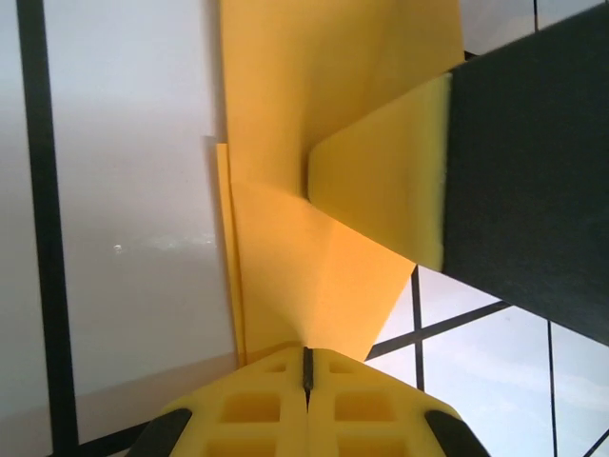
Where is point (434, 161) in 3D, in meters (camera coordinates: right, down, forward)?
(0.023, -0.012, 0.066)

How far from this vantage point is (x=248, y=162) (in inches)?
3.47

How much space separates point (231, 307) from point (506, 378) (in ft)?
0.438

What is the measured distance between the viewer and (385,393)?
6.9 centimetres

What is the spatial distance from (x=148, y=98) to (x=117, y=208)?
0.024 meters

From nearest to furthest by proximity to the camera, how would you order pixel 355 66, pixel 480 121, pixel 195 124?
pixel 480 121 → pixel 195 124 → pixel 355 66

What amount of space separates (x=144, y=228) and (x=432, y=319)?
0.324 feet

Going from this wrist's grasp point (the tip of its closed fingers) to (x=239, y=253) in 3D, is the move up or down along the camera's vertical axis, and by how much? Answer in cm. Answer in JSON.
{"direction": "up", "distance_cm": 2.9}

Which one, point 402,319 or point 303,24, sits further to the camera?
point 402,319

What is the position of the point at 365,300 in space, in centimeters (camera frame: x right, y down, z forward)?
(1.8, 2.0, 11.0)

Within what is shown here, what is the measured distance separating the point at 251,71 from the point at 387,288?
0.072m

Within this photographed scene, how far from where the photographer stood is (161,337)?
0.078 m

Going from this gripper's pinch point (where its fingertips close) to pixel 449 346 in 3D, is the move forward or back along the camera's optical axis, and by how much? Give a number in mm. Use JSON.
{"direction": "forward", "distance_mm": 42}

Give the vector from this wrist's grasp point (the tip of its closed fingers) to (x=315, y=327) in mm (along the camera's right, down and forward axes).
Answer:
(2, -9, 6)

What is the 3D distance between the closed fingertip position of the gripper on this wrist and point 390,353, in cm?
3.6

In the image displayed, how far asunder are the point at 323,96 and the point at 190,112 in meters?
0.037

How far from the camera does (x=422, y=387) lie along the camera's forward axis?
126mm

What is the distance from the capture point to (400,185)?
71 mm

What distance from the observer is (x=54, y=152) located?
6.8cm

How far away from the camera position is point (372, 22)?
11.4cm

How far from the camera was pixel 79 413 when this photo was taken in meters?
0.070

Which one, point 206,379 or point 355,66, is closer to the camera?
point 206,379

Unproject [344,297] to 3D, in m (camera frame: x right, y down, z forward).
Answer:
(0.012, 0.019, 0.106)

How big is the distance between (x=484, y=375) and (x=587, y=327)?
101 millimetres

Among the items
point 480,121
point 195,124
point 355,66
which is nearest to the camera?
point 480,121

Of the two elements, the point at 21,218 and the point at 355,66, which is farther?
the point at 355,66

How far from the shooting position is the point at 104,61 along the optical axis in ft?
0.238
